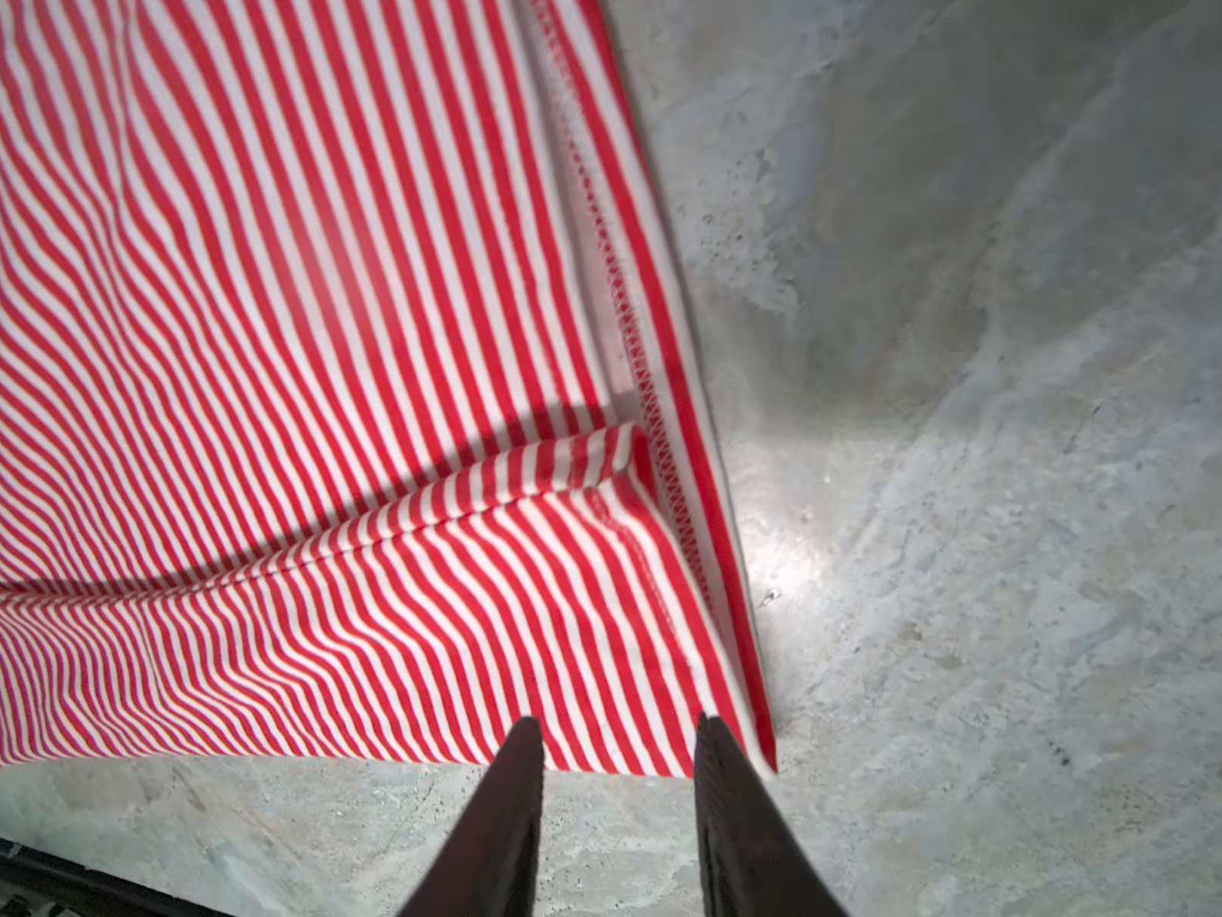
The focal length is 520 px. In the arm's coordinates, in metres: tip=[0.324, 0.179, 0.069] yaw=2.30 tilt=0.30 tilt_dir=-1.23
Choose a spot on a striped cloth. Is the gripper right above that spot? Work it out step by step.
Striped cloth: at (292, 475)
Spot straight below the gripper: (662, 578)
Error right in the picture ≈ -0.128 m
Error up in the picture ≈ 0.013 m
Picture right, in the arm's axes = (cos(yaw), sin(yaw)) = (cos(2.30), sin(2.30)) = (-0.666, 0.746)
Picture up, in the arm's axes = (-sin(yaw), cos(yaw)) = (-0.746, -0.666)
Move = error right × picture right + error up × picture up = -0.128 × (-0.666, 0.746) + 0.013 × (-0.746, -0.666) = (0.076, -0.104) m
Target = tip + move = (0.324, 0.179) + (0.076, -0.104) = (0.400, 0.075) m
Distance to move = √(0.076² + (-0.104)²) = 0.129 m
Lined up (within 0.02 m)? 0.129 ≥ 0.02, so no
